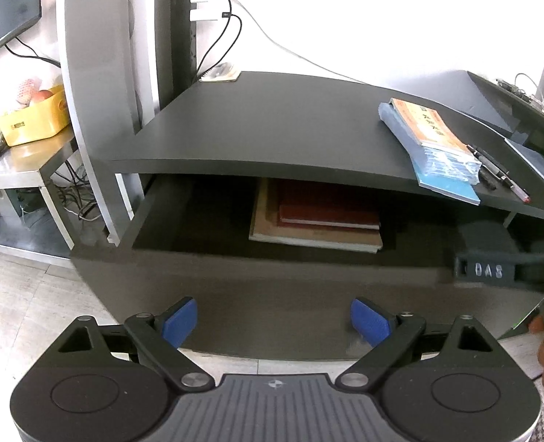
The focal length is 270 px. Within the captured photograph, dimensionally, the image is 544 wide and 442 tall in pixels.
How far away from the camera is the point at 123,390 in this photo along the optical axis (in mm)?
48

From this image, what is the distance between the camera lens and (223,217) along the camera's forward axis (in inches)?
16.25

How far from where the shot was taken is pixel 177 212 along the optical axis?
15.35 inches

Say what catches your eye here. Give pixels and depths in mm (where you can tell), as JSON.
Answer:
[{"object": "drawer", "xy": [258, 292]}, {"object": "counter", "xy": [273, 124], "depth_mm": 354}]

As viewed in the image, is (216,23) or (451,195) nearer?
(451,195)

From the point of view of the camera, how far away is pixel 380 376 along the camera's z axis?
0.189ft

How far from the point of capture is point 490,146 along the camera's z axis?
16.82 inches

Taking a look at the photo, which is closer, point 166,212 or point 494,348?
point 494,348

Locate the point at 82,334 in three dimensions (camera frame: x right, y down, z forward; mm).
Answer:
(-70, 40, 75)

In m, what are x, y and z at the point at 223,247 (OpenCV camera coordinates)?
(-0.067, 0.036, 0.370)

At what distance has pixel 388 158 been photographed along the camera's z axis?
30.5cm

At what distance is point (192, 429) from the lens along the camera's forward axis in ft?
0.133

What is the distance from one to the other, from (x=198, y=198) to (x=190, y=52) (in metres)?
0.373

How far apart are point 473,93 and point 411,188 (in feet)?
1.974

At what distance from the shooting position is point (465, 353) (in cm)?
5.8

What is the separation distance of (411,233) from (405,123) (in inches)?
7.17

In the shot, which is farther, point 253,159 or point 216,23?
point 216,23

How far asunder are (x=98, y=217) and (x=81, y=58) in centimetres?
53.2
